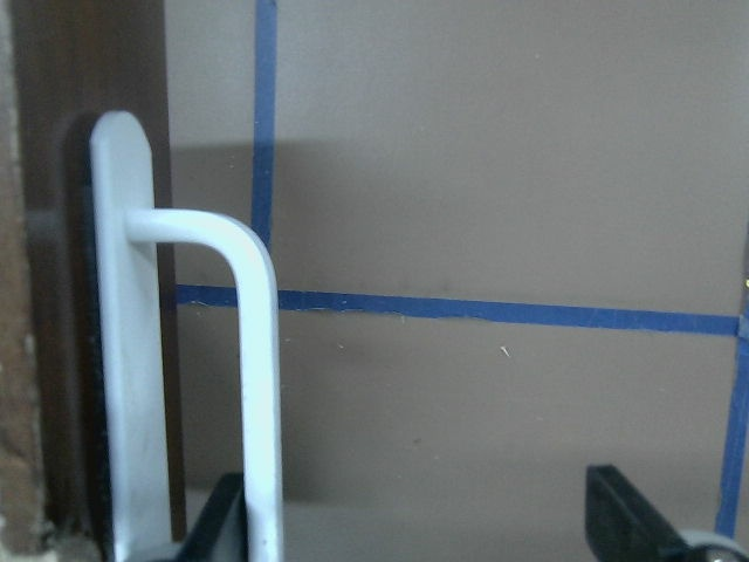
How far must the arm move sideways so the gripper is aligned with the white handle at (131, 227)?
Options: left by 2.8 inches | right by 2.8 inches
left by 2.8 inches
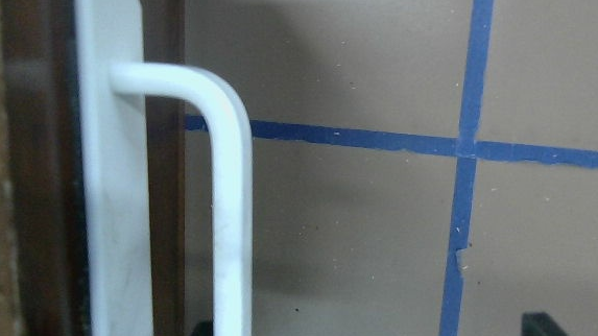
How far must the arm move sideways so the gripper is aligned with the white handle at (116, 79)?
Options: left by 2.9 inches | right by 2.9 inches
left by 2.9 inches
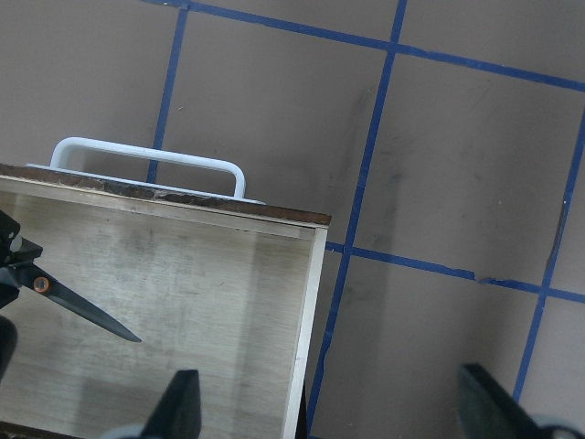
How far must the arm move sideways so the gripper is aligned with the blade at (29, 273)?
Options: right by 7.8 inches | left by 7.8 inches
left by 7.8 inches
